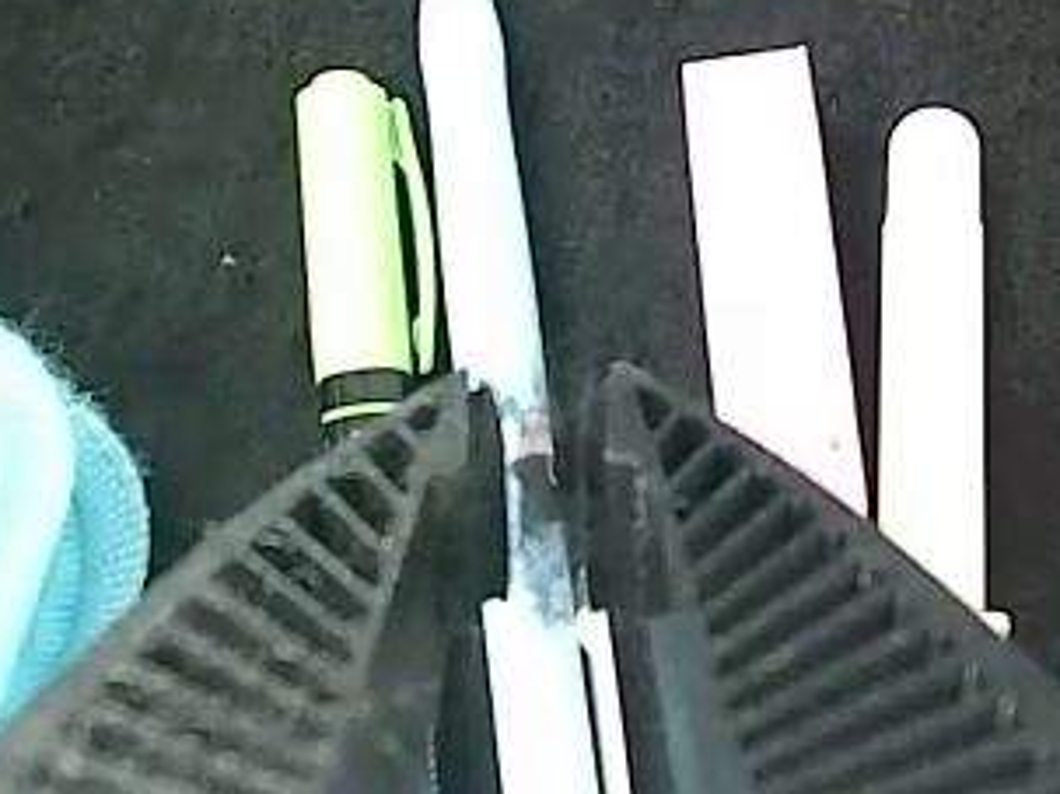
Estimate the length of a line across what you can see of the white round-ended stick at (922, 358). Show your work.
Actual span: about 1.3 cm
Endpoints: (878, 359), (983, 358)
Span in pixels = sqrt((983 - 878)^2 + (359 - 358)^2) = 105 px
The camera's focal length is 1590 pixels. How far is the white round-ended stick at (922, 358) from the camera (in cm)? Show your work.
Depth = focal length * actual span / span in pixels = 1590 * 1.3 / 105 = 19.7 cm
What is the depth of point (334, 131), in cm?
20.2
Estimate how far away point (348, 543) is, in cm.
11.8
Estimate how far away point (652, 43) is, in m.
0.215
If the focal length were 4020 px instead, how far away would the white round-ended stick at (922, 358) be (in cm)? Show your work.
Depth = focal length * actual span / span in pixels = 4020 * 1.3 / 105 = 49.8 cm
